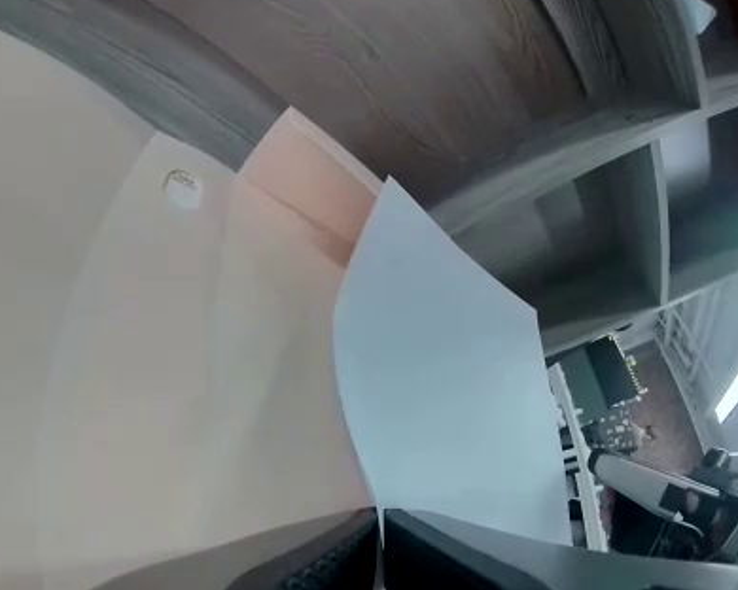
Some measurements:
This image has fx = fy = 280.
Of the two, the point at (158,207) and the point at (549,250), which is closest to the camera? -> The point at (158,207)
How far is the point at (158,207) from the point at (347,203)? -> 0.115 meters
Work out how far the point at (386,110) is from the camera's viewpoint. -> 0.318 meters
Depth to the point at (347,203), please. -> 0.198 meters
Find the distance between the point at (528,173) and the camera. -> 0.246 meters
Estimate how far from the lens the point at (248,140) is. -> 0.212 meters
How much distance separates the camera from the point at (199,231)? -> 0.133 meters
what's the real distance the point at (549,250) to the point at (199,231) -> 0.464 meters
